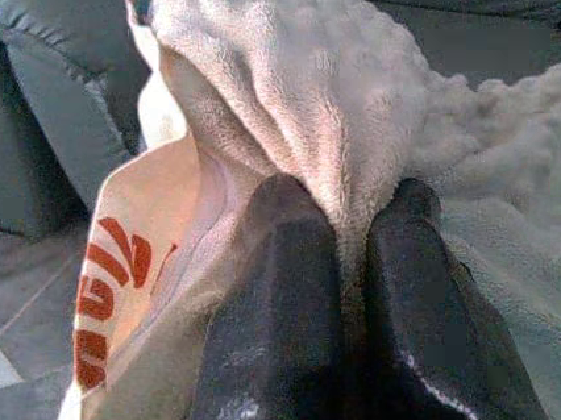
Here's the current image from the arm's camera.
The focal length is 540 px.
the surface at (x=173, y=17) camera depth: 4.9 inches
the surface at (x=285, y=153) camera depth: 3.8 inches
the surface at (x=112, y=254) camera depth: 4.5 inches
